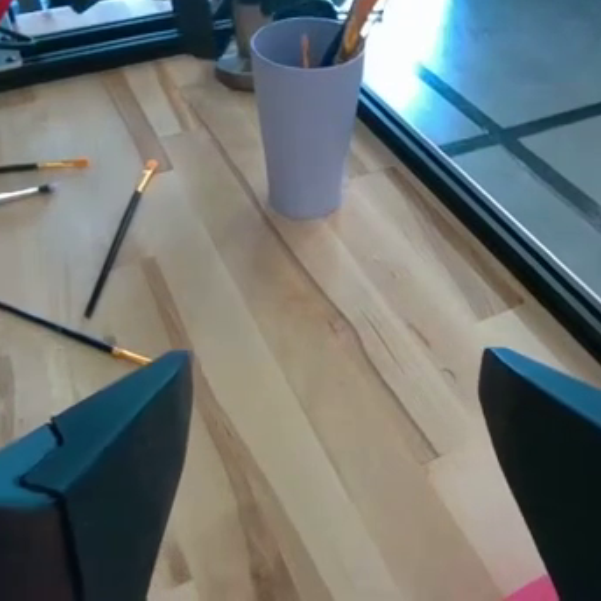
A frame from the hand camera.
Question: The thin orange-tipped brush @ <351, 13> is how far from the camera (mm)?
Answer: 344 millimeters, roughly.

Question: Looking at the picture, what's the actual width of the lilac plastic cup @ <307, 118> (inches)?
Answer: 2.6 inches, roughly.

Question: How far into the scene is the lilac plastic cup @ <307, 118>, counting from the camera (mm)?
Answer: Close to 378 millimeters.

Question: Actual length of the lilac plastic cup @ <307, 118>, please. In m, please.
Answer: About 0.143 meters.

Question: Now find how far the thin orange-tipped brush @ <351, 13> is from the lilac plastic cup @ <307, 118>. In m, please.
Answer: ~0.069 meters

